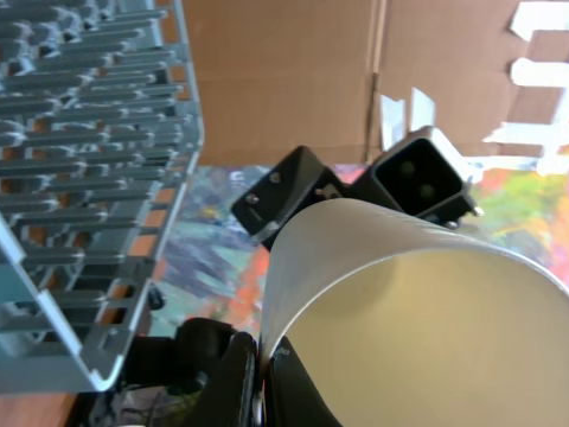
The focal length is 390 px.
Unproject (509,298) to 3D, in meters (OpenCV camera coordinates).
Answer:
(0.059, 0.022, 0.104)

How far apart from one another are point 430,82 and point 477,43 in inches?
4.42

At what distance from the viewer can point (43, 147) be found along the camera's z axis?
0.362 metres

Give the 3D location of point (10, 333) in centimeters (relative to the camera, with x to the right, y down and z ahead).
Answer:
(-19.6, 8.6, 26.1)

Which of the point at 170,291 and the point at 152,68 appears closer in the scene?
the point at 152,68

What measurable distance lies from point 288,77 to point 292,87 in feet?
0.075

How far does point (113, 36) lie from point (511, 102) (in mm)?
854

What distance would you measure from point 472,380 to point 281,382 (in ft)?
0.238

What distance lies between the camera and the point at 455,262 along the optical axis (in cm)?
11.9

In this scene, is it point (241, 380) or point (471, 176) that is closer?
point (241, 380)

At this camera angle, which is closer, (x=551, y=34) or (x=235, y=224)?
(x=551, y=34)

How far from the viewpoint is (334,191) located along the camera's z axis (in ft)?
0.880

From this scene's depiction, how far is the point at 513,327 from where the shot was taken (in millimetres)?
106

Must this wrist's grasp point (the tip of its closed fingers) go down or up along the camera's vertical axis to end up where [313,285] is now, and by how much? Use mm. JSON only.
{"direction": "up", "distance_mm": 19}

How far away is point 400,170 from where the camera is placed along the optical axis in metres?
0.241

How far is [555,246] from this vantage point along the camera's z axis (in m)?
1.129

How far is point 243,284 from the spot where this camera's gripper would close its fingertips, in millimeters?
1155

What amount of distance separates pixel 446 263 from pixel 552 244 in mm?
1229

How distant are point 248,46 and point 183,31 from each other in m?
0.244

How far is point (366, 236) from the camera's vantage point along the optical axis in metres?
0.088

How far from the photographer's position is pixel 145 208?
1.697ft

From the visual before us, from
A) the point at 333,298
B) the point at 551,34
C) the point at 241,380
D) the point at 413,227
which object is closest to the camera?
the point at 241,380

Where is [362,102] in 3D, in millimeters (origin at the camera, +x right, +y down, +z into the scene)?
(176, -254, 894)

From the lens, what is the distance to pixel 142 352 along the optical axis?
0.479 metres

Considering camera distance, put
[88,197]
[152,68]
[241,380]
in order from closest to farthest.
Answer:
[241,380]
[88,197]
[152,68]

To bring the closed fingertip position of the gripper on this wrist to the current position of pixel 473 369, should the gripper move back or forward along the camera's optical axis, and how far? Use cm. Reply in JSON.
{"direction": "forward", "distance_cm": 1.8}

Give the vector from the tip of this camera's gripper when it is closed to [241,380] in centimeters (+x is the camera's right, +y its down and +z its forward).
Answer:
(-0.1, -0.4, -2.7)
